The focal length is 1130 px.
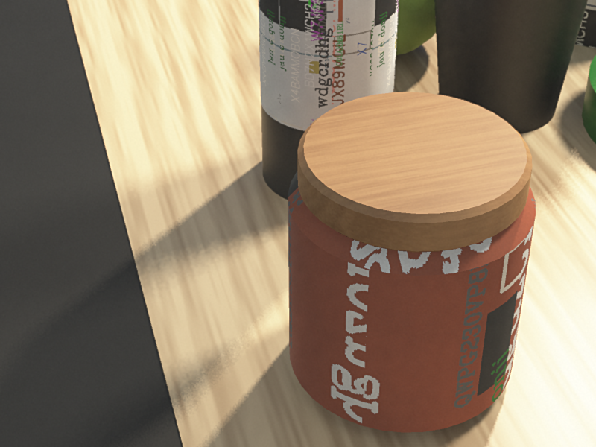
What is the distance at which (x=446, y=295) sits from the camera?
14.20 inches

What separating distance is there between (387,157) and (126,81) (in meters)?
0.27

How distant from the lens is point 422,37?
23.82 inches

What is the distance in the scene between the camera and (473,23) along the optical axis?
1.729ft

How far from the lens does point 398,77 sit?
61.0cm

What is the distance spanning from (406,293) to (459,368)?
41 mm

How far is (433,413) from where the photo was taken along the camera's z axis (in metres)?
0.39

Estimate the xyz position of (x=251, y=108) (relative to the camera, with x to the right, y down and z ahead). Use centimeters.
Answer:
(-2.4, -5.9, 58.5)

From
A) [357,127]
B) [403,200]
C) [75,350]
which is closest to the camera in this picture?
[403,200]

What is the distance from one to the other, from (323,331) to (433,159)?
0.228 ft

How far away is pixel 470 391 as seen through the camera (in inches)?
15.47

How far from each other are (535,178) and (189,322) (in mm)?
185

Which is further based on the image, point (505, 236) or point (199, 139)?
point (199, 139)

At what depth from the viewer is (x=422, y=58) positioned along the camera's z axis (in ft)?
2.06

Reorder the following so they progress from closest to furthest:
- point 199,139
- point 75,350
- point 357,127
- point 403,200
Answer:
point 403,200 → point 357,127 → point 75,350 → point 199,139

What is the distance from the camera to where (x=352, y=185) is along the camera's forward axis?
0.36 metres

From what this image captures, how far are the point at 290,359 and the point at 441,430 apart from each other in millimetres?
62

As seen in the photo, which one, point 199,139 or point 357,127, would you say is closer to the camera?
point 357,127

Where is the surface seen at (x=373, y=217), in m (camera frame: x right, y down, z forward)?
(0.023, -0.002, 0.349)

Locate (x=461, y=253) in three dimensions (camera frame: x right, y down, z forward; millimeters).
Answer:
(52, 9, 357)

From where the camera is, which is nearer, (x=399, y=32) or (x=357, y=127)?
(x=357, y=127)

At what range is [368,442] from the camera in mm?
402

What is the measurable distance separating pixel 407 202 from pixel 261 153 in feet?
0.68
